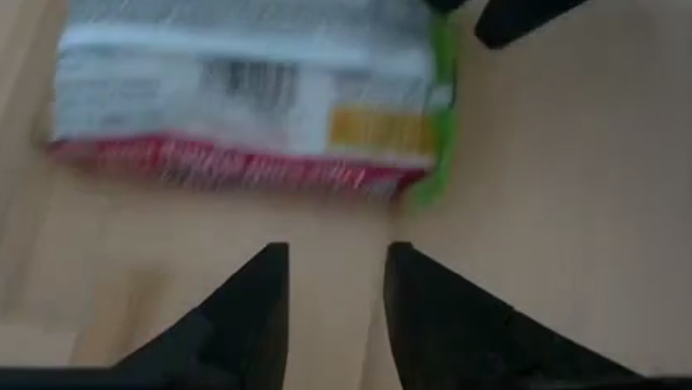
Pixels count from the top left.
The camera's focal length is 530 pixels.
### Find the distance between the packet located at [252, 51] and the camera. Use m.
0.154 meters

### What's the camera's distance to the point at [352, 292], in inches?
7.1 inches

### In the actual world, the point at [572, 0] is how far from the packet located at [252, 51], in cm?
10.5 centimeters

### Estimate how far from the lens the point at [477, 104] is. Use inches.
8.2 inches

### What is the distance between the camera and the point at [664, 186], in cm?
21.8 centimeters

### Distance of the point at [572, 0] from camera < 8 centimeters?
No

